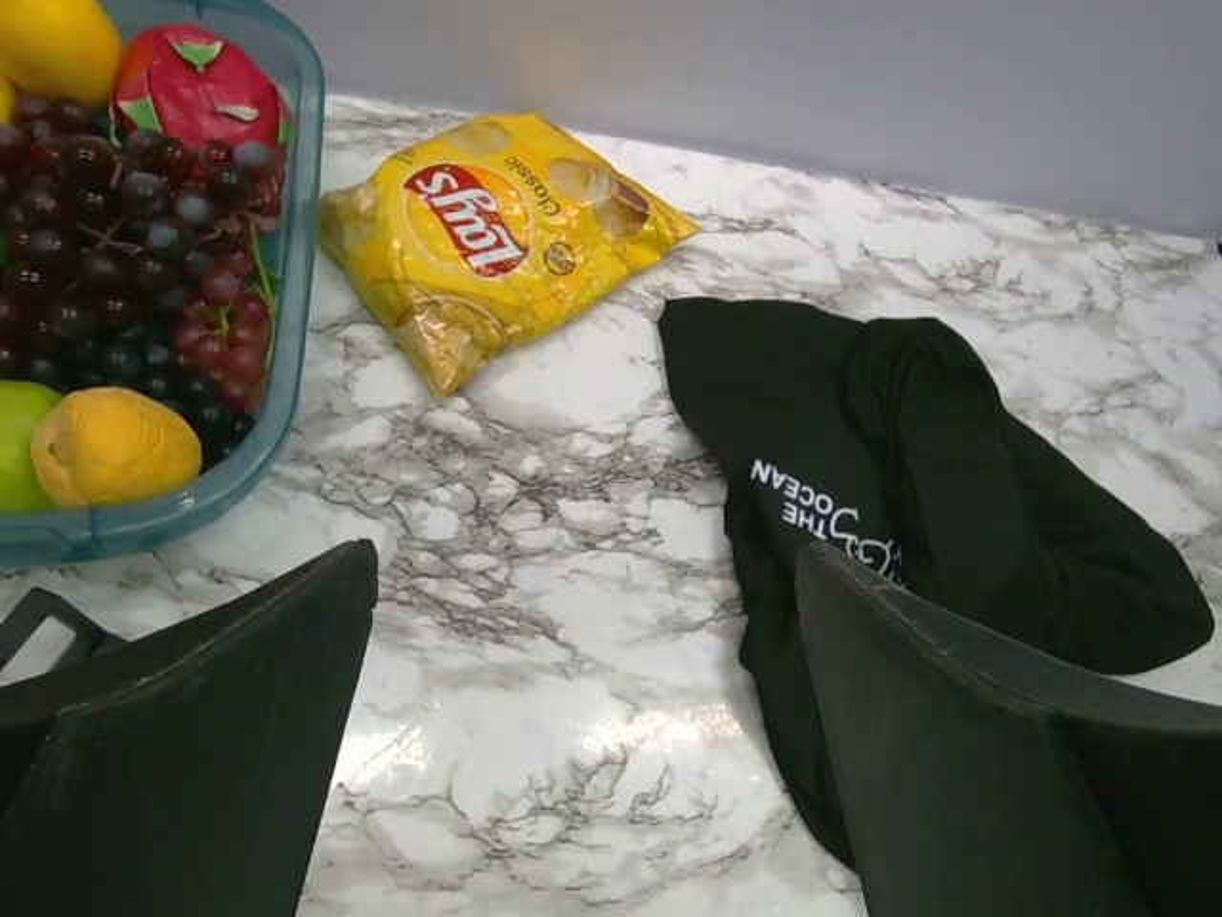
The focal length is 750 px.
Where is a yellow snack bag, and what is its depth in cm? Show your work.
Location: (493, 228)
Edges: (446, 132), (562, 321)
Size in the image = √((562 − 446)² + (321 − 132)²) = 222 px
Physical size ≈ 15.4 cm
Depth = focal length × physical size ÷ size in the image = 750 × 15.4 ÷ 222 = 52.0 cm
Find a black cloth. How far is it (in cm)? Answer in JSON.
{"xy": [867, 438], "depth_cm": 52.8}
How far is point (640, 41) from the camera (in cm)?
54.8
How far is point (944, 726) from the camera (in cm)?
8.5
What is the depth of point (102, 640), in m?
0.36
